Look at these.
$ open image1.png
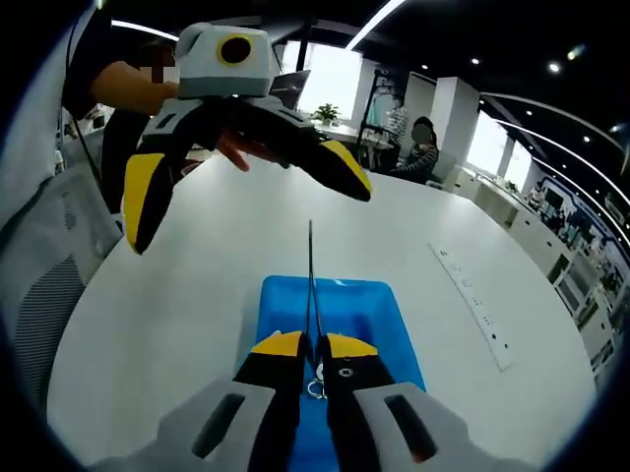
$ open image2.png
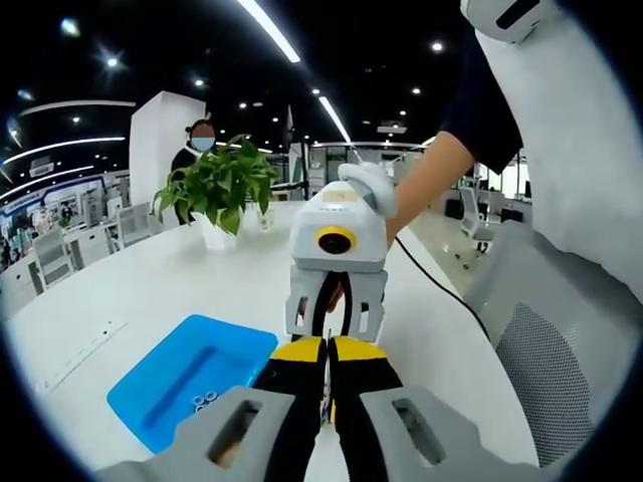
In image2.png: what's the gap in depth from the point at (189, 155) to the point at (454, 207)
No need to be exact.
Roughly 338 cm.
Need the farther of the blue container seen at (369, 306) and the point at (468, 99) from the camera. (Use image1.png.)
The point at (468, 99) is farther.
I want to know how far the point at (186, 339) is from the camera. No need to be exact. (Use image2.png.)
I'd say 19 cm.
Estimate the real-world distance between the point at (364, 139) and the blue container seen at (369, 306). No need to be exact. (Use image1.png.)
Roughly 208 cm.
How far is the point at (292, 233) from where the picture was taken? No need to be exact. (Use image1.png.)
Looks like 33 cm.
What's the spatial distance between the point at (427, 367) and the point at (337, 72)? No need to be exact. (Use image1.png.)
It comes to 463 cm.
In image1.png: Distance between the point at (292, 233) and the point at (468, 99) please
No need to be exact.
Straight line: 463 cm.
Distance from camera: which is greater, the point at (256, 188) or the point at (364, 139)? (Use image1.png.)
Farther: the point at (364, 139)
